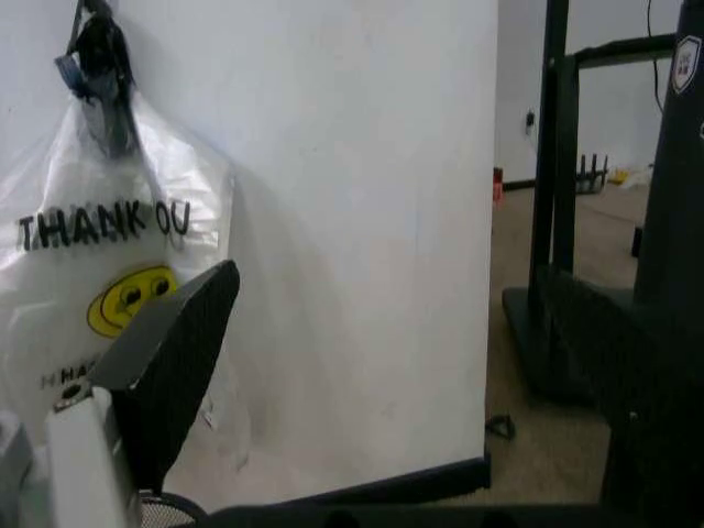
**Between the surface at [559, 198] and the surface at [158, 212], which is further from where the shot was taken?**
The surface at [559, 198].

**In this photo, does the surface at [350, 80] lie less than 10 inches from the point the shot was taken from? Answer yes or no.**
No.

**How far into the scene is the surface at [178, 244], counting from the camera in inches?**
16.0 inches.

**Is the surface at [176, 139] more remote from the camera than the surface at [420, 189]? Answer yes or no.**
No.

**Tell me the distance between the camera and the surface at [140, 281]. Use inches.**
17.8 inches.

